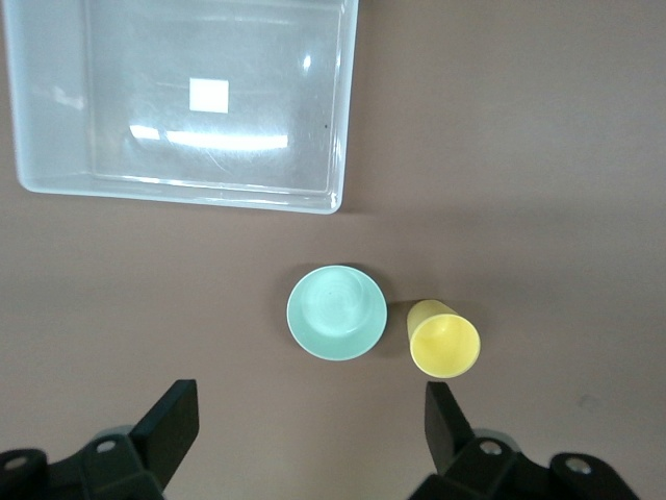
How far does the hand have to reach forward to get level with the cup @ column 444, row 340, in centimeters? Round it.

approximately 32 centimeters

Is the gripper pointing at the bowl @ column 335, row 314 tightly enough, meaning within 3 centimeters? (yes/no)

no

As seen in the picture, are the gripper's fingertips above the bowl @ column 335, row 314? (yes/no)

no

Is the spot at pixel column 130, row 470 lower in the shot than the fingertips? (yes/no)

yes

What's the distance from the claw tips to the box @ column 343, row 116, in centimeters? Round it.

approximately 30 centimeters

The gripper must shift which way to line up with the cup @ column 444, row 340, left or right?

right

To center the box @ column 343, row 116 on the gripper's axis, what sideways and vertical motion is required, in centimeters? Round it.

2 centimeters right, 18 centimeters up

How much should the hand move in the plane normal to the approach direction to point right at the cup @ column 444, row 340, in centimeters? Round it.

14 centimeters right, 7 centimeters down

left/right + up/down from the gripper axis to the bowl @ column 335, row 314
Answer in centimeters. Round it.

1 centimeter to the right and 5 centimeters down

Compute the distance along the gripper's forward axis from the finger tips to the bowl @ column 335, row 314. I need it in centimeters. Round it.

approximately 36 centimeters

